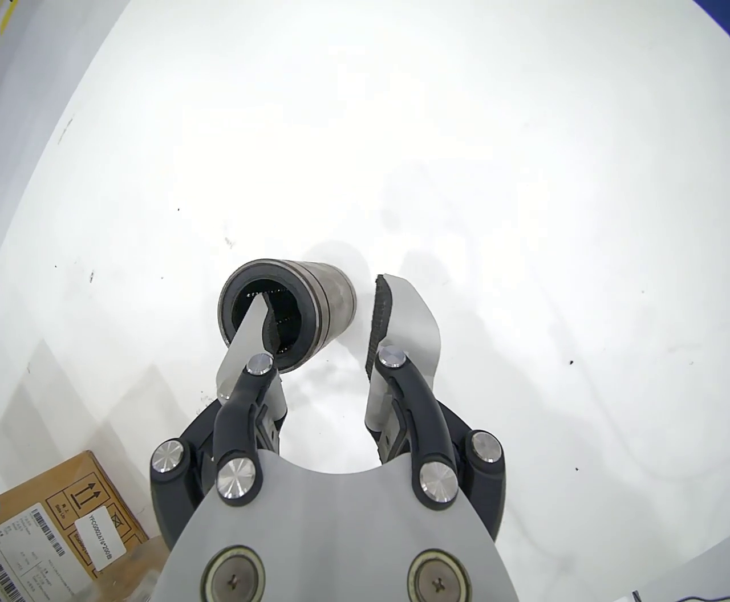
1. Camera distance of point <80, 44>?
a. 113.2 cm
b. 64.0 cm
a.
